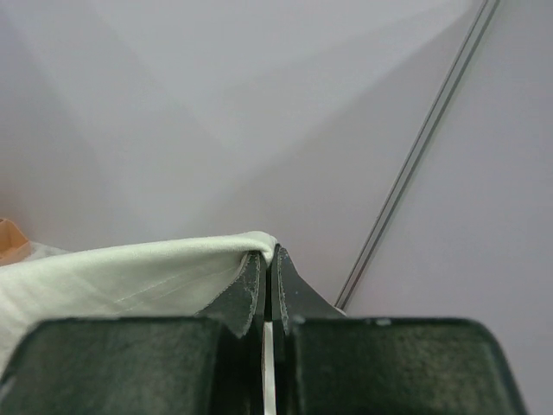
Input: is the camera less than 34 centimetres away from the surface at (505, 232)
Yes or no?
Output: No
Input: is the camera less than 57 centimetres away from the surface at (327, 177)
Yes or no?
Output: No
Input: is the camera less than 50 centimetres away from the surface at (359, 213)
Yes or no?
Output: No
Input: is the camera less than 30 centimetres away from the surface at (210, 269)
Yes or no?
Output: Yes
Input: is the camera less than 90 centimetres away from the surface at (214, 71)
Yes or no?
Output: Yes
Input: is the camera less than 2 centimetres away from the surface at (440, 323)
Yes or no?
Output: No
